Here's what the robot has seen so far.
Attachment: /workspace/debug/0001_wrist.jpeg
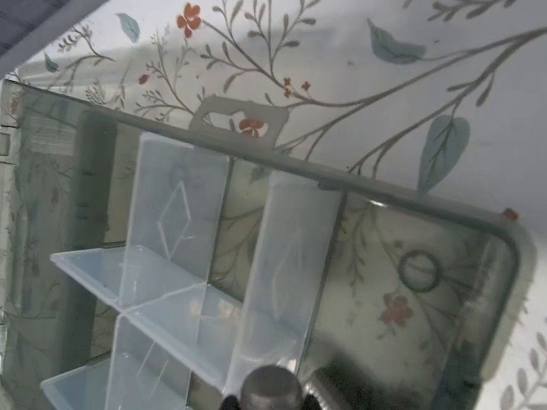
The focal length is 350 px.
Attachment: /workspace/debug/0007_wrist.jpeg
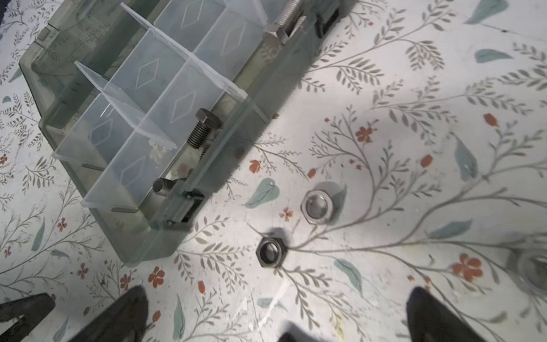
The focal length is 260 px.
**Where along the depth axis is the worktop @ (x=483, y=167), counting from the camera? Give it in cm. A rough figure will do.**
18 cm

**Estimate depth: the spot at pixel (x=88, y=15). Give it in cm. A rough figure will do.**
37 cm

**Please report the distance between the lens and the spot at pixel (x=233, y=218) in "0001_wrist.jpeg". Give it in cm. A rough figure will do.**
19 cm

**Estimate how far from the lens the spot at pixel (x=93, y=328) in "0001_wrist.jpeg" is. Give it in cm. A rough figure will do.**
22 cm

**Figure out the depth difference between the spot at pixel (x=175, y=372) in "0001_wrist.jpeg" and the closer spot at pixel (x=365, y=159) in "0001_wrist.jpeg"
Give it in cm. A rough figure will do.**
4 cm

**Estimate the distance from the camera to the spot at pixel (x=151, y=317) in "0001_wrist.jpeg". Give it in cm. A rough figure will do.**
15 cm

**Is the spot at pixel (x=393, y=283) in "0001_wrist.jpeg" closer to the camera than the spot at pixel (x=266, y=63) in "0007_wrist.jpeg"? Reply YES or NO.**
YES

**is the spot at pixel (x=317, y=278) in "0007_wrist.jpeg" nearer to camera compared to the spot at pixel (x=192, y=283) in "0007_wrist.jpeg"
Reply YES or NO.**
YES

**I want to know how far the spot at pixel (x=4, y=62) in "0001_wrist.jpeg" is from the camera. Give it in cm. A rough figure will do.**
39 cm

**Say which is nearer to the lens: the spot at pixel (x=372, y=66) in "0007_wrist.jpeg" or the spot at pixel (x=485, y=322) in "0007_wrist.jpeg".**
The spot at pixel (x=485, y=322) in "0007_wrist.jpeg"

